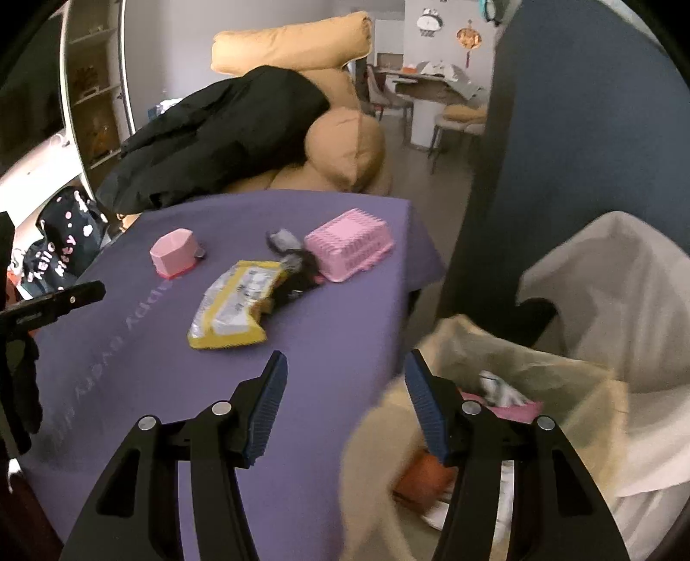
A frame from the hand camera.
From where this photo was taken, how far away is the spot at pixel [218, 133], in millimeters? From where the picture was taken, the spot at pixel [218, 133] is about 508 mm away.
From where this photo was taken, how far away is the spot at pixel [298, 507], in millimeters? From where the picture was taken, the spot at pixel [298, 507] is about 119 mm away.
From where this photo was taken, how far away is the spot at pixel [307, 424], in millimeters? From where the picture was taken, the spot at pixel [307, 424] is about 161 mm away.
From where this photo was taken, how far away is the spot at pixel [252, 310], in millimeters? From where the picture was taken, the spot at pixel [252, 310] is about 207 mm away.
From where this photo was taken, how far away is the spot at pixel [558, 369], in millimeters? From where the picture was taken, the spot at pixel [558, 369] is about 187 mm away.
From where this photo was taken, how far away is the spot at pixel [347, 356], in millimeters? From where the picture was taken, the spot at pixel [347, 356] is about 201 mm away.
